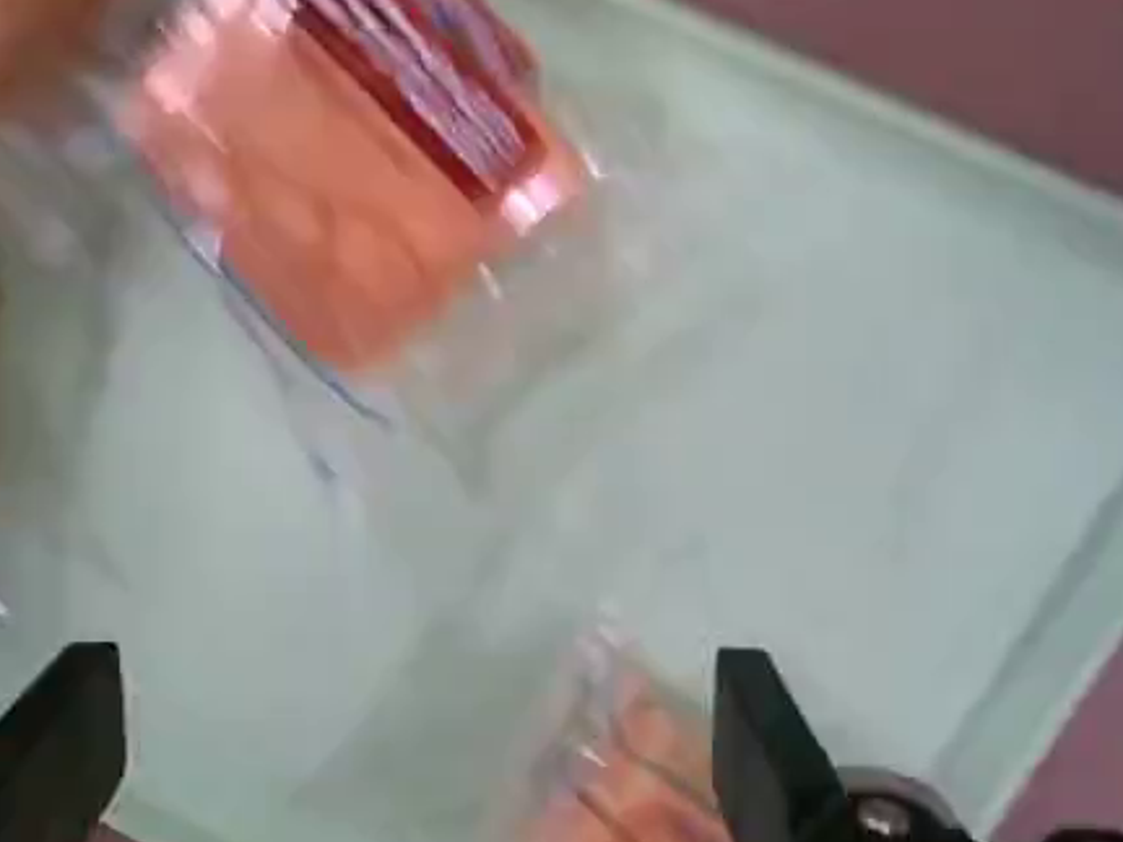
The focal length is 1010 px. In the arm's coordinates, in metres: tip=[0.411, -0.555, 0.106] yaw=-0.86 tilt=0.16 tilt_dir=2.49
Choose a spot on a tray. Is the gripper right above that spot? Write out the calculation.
Tray: at (968, 391)
Spot straight below the gripper: (516, 468)
Gap right in the picture ≈ 0.106 m
Gap up in the picture ≈ 0.024 m
Picture right, in the arm's axes = (cos(yaw), sin(yaw)) = (cos(-0.86), sin(-0.86)) = (0.652, -0.758)
Picture up, in the arm's axes = (-sin(yaw), cos(yaw)) = (0.758, 0.652)
Move = gap right × picture right + gap up × picture up = 0.106 × (0.652, -0.758) + 0.024 × (0.758, 0.652) = (0.087, -0.065) m
Goal = tip + move = (0.411, -0.555) + (0.087, -0.065) = (0.498, -0.620) m
Length of the move = √(0.087² + (-0.065)²) = 0.109 m
Lined up (within 0.02 m)? 0.109 ≥ 0.02, so no
